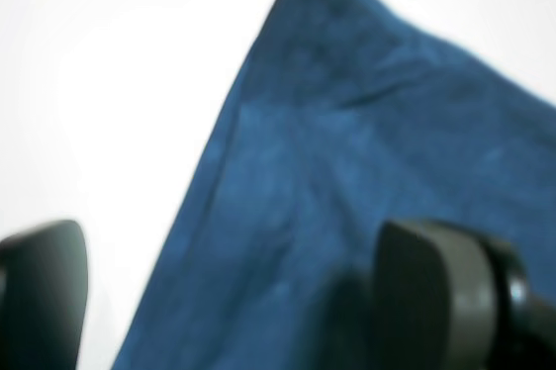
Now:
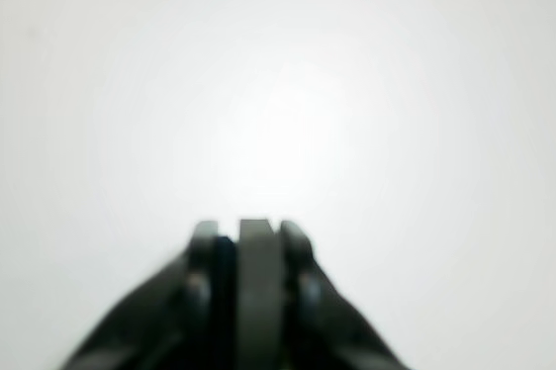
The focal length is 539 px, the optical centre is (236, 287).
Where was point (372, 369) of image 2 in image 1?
on the gripper
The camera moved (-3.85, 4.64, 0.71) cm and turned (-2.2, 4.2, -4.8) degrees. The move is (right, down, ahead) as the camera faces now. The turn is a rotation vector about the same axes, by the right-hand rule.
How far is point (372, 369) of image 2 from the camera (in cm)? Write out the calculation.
In image 1: it moves with the camera, so can't triangulate
Estimated depth ≈ 8.0 cm
